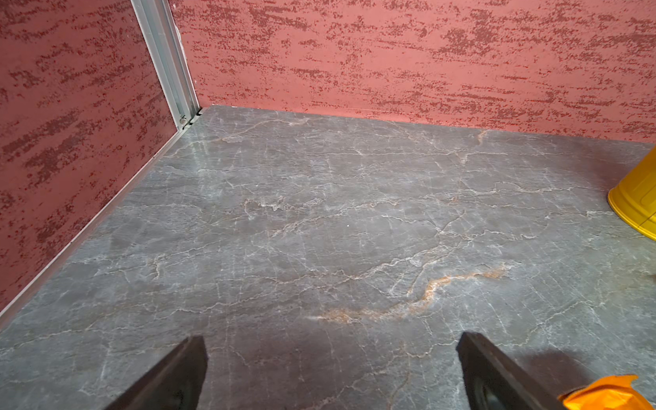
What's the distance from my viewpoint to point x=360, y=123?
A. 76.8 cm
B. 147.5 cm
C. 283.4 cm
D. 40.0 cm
D
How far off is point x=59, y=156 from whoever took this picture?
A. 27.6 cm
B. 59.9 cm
A
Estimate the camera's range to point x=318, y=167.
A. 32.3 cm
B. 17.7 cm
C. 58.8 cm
A
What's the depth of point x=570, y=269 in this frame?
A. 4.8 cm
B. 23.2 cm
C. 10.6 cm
B
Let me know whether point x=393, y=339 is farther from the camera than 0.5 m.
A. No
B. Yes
A
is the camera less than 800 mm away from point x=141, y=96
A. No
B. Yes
B
